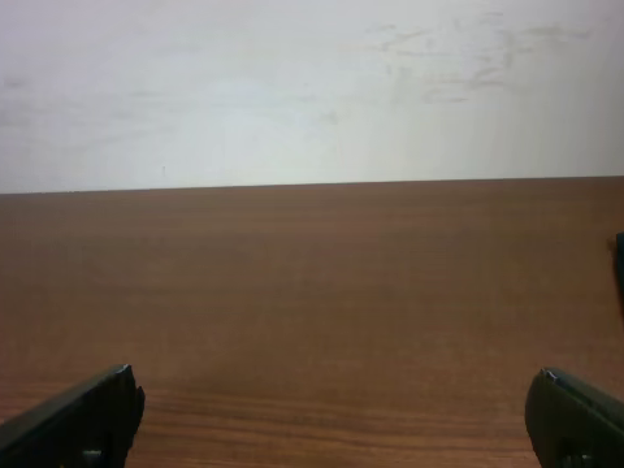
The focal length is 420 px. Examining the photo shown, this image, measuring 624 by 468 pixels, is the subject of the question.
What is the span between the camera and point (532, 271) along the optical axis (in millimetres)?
401

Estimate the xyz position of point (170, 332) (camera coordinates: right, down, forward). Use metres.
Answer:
(-0.125, 0.087, 0.381)

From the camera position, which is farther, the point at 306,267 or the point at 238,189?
the point at 238,189

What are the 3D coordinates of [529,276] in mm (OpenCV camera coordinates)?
(209, 41, 393)

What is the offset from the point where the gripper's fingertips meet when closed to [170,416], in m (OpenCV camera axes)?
(-0.104, 0.095, 0.208)

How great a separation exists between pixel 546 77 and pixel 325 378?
0.459 meters

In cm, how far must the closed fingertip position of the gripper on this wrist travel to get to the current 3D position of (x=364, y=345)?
25.6

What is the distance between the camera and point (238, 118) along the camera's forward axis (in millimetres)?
602

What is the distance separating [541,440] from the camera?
87 mm

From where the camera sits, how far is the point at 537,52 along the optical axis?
49.8 centimetres

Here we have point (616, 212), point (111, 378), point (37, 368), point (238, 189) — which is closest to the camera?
point (111, 378)

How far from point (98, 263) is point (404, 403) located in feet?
1.271

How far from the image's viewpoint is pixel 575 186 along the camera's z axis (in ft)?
1.783

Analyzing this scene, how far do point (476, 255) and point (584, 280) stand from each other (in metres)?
0.100

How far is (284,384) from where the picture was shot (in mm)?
316

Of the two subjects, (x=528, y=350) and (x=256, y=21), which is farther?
(x=256, y=21)

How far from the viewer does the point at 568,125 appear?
1.750ft

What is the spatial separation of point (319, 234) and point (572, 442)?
1.419 feet

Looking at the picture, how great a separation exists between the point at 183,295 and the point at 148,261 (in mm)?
92

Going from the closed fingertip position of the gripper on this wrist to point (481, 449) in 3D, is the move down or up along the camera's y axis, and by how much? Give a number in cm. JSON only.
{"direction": "down", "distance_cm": 9.8}

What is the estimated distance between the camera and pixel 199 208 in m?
0.603

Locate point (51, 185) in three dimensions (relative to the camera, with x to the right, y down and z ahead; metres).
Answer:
(-0.426, -0.080, 0.708)

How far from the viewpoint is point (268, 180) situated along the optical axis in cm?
64.4

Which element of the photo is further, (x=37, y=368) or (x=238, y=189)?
(x=238, y=189)

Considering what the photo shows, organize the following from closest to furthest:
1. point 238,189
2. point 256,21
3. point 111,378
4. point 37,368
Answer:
point 111,378 < point 37,368 < point 256,21 < point 238,189

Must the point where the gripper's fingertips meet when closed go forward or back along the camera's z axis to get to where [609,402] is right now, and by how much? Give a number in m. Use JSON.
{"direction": "back", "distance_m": 0.024}

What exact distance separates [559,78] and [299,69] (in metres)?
0.330
